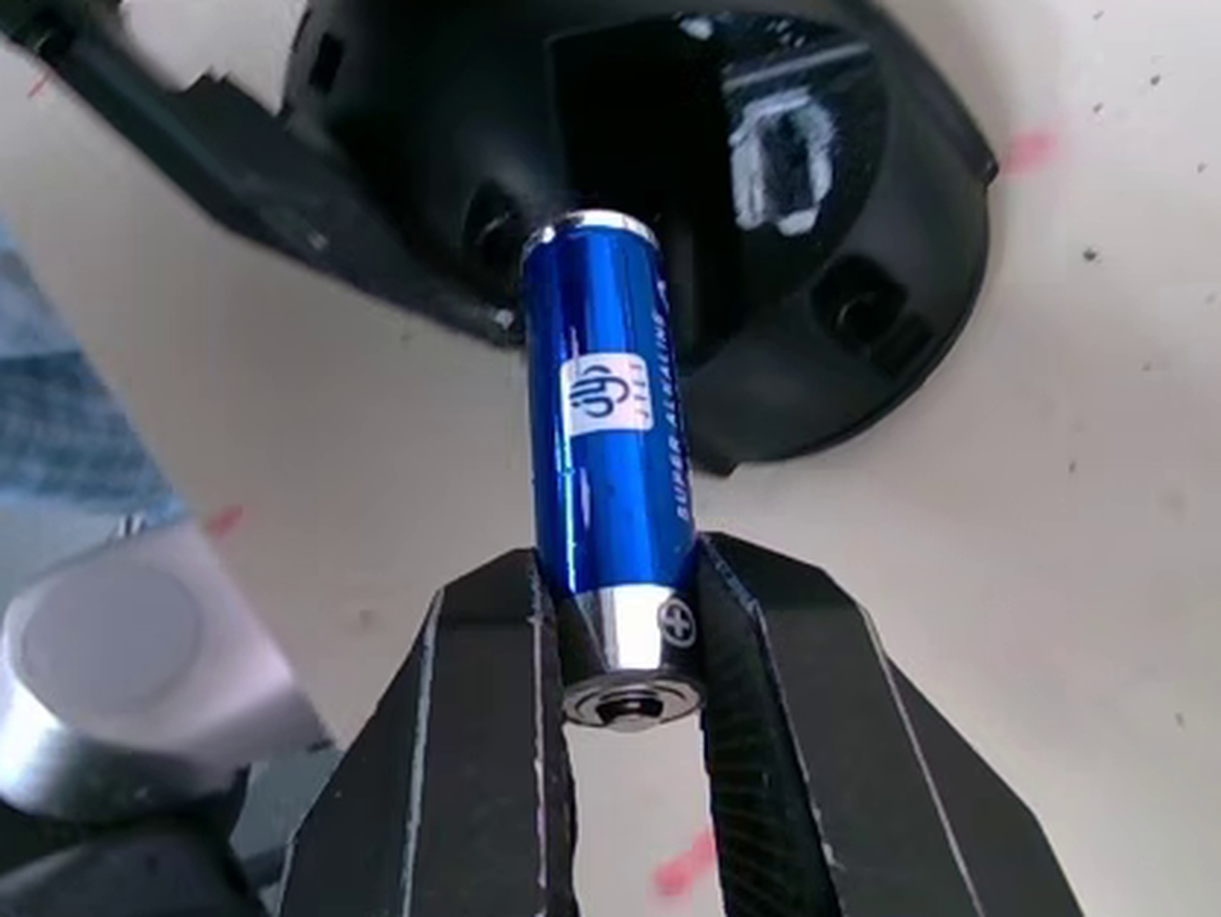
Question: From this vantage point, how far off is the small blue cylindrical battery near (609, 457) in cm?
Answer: 10.2 centimetres

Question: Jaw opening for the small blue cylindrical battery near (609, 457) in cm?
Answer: 1.5 centimetres

